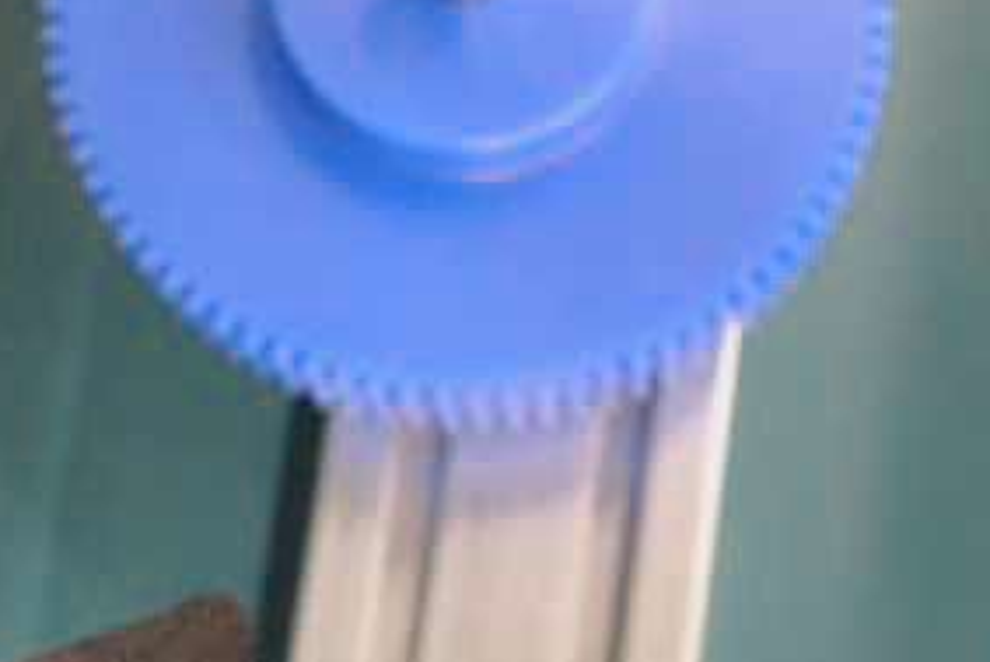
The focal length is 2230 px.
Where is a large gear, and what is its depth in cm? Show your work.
Location: (474, 197)
Opposite edges: (54, 80), (886, 80)
Size in the image = 886 - 54 = 832 px
Physical size: about 12.4 cm
Depth = focal length * physical size / size in the image = 2230 * 12.4 / 832 = 33.2 cm
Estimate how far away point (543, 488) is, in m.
0.344
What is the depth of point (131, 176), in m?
0.327
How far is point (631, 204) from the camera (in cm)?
32.8
